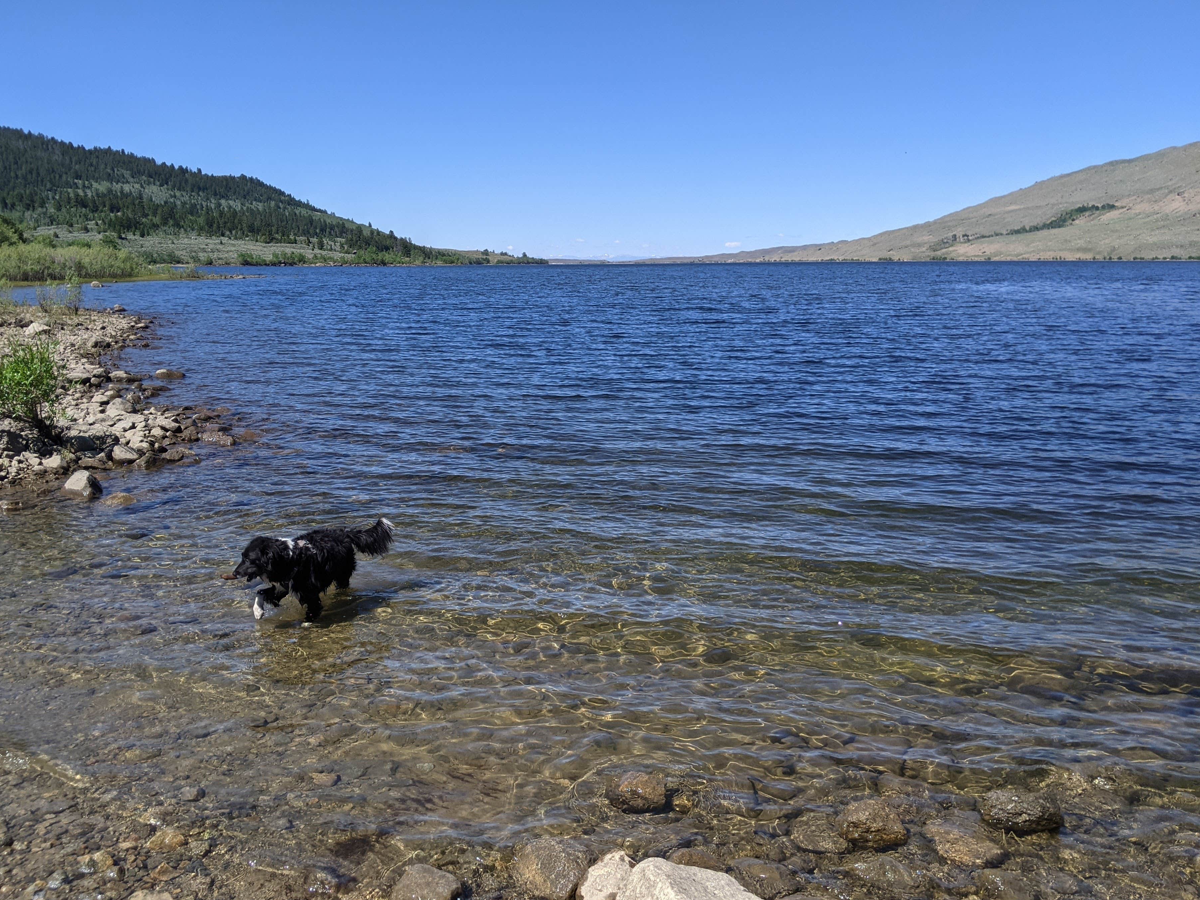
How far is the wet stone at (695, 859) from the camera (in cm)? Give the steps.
Opposite edges: (666, 856), (725, 866)
Real size ≈ 38.0 cm
Size in pixels = sqrt((725 - 666)^2 + (866 - 856)^2) = 60 px
Focal length ≈ 760 px
Depth = focal length * real size / size in pixels = 760 * 38.0 / 60 = 481.3 cm
